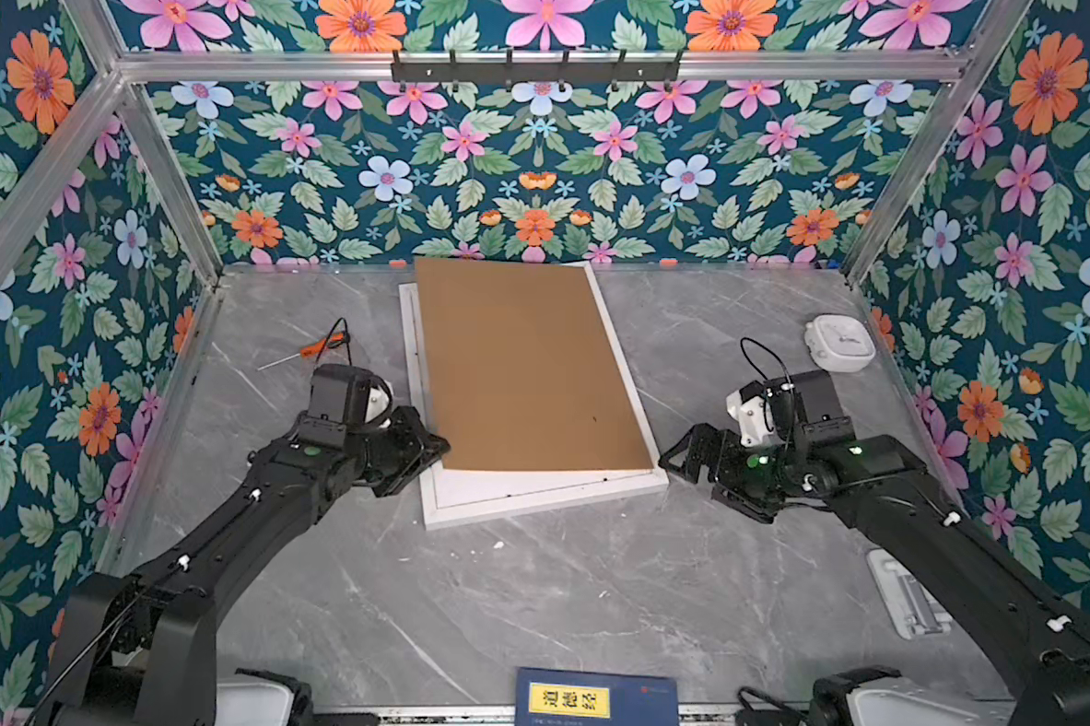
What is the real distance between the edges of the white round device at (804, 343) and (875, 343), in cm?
11.6
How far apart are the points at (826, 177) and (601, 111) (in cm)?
40.2
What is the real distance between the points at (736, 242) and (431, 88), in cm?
61.2
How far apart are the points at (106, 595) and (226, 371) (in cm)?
68.7
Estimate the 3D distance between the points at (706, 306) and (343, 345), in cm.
62.0
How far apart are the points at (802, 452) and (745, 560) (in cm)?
31.9
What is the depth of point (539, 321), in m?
1.124
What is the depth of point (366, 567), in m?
0.894
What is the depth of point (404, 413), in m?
0.783
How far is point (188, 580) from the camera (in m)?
0.464
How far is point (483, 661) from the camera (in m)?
0.818
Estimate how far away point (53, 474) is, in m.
0.859
